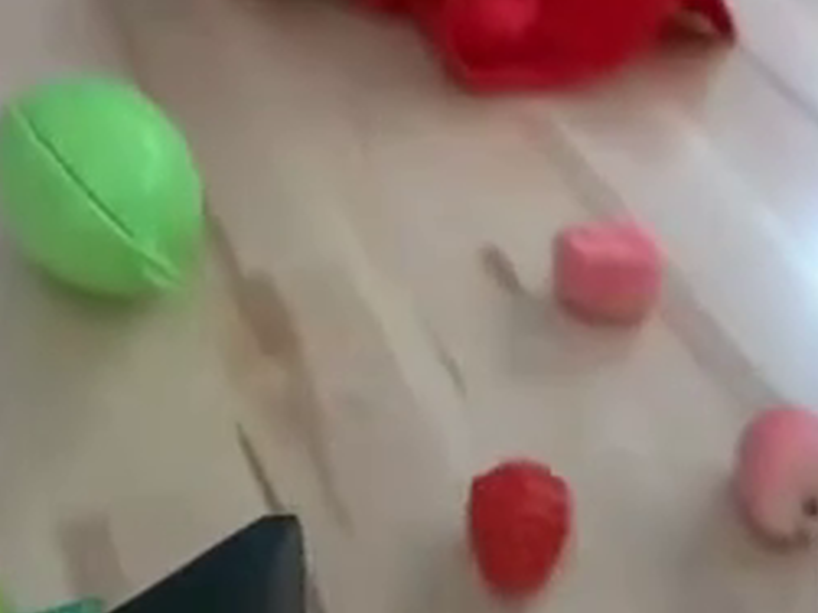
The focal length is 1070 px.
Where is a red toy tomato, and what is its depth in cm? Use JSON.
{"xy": [516, 493], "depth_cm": 22.3}
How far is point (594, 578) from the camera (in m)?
0.235
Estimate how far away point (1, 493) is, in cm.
23.4
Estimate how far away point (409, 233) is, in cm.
30.6
